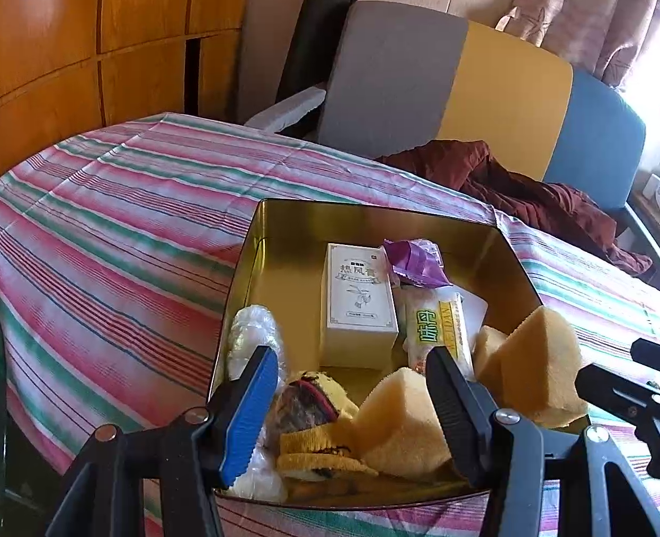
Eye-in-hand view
Need the camera-distance difference: the surface at (220, 373) minus the surface at (406, 461). Use a full sentence.

The extra depth of the surface at (220, 373) over the surface at (406, 461) is 1.4 inches.

For this image, determine the depth of the surface at (159, 434). Use a full sentence.

The surface at (159, 434) has a depth from the camera of 2.9 inches.

Please tell me the depth of the surface at (616, 219) as seen from the camera. Use a full sentence.

Measured from the camera, the surface at (616, 219) is 32.0 inches away.

For this image, determine the depth of the surface at (99, 366). Use a full sentence.

The distance from the camera to the surface at (99, 366) is 8.5 inches.

Is the distance from the camera to the surface at (150, 62) smaller than the distance from the camera to the surface at (622, 344)?

No

Find the distance between the surface at (159, 434) and the surface at (220, 373). Use a full sentence.

Measured in 3D, the distance from the surface at (159, 434) to the surface at (220, 373) is 5.0 inches.

